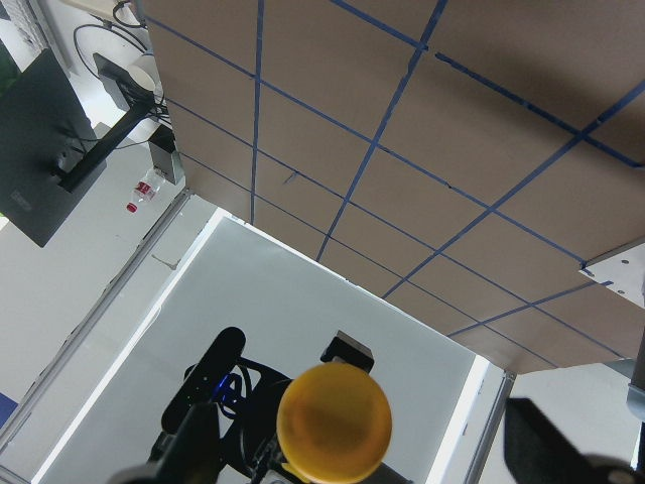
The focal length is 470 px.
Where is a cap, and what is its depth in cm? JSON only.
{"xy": [333, 419], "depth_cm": 18.0}
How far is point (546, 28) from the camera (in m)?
0.513
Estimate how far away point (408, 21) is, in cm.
59.1
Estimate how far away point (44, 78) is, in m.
1.009
